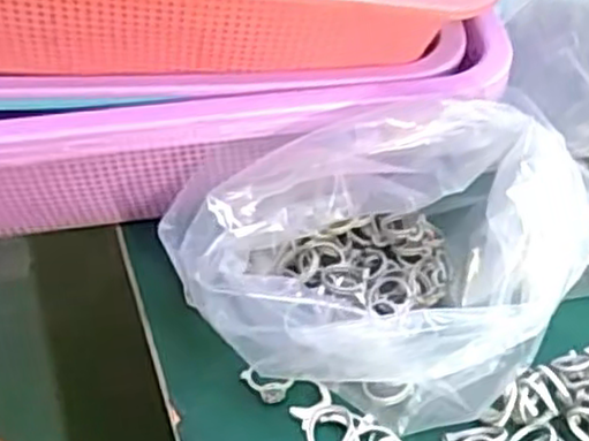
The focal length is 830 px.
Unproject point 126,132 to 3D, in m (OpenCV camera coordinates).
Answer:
(-0.067, -0.035, 0.346)

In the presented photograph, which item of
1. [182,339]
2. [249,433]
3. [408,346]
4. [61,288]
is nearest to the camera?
[408,346]

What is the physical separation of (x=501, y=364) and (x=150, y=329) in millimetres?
160

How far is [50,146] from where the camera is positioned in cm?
34.6

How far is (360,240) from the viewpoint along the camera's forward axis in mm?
408

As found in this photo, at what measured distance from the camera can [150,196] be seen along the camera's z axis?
0.40m

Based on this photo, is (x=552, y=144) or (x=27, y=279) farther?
(x=27, y=279)

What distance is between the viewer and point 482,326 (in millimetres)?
305

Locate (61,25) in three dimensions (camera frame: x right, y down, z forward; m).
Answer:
(-0.090, -0.076, 0.340)

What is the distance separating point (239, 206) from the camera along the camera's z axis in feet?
1.16

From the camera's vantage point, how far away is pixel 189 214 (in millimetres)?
352

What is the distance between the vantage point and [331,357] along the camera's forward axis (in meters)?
0.32

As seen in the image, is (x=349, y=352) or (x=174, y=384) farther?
(x=174, y=384)

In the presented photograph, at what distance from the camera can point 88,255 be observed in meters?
1.27

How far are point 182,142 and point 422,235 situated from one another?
0.406ft

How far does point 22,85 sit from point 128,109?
45 millimetres

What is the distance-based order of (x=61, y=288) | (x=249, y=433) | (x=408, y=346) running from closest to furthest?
(x=408, y=346) < (x=249, y=433) < (x=61, y=288)

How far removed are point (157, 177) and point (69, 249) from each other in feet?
3.08

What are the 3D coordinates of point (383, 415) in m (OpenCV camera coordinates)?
(0.037, 0.082, 0.346)

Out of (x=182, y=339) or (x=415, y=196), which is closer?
(x=415, y=196)

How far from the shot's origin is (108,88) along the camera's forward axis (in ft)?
1.17

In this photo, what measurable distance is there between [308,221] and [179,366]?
8.7 centimetres

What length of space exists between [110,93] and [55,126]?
0.084ft
